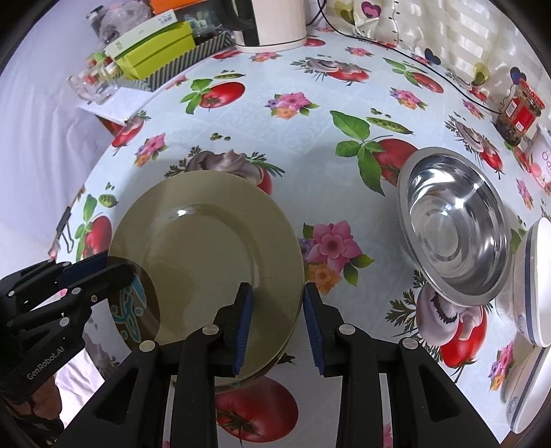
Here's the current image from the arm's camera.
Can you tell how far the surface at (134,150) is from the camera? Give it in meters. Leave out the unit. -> 0.230
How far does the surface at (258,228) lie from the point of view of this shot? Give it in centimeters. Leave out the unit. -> 13.2
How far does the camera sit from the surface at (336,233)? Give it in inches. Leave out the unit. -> 6.2
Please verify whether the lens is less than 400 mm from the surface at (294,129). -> Yep.
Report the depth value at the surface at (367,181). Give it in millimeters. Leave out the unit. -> 168
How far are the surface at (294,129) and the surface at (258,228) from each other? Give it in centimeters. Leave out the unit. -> 12.7
